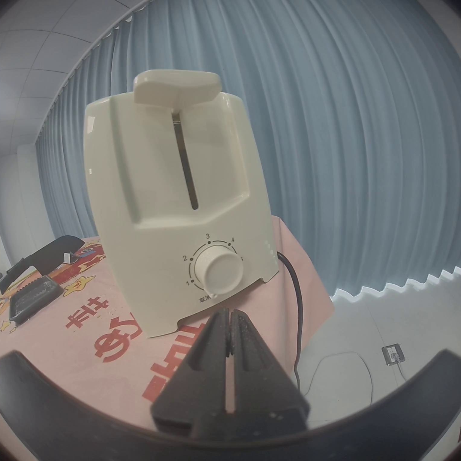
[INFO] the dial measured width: 2.9 cm
